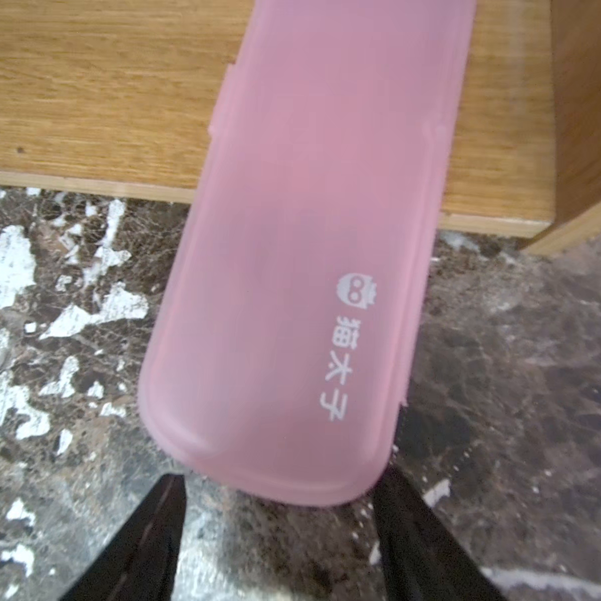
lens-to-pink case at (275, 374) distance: 9.4cm.
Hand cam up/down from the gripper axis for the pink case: Up.
